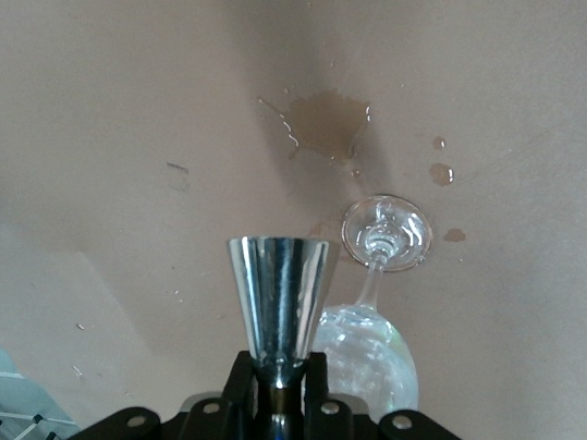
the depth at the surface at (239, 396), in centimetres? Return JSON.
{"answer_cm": 12.6}
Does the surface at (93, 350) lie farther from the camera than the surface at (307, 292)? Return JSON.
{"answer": true}
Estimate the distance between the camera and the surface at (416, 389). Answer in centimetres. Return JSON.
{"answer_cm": 21.0}
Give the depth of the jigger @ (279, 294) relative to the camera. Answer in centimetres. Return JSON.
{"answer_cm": 13.2}
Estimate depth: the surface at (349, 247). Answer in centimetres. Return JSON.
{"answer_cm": 34.0}
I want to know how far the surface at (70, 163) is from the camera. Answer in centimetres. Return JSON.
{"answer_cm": 39.4}
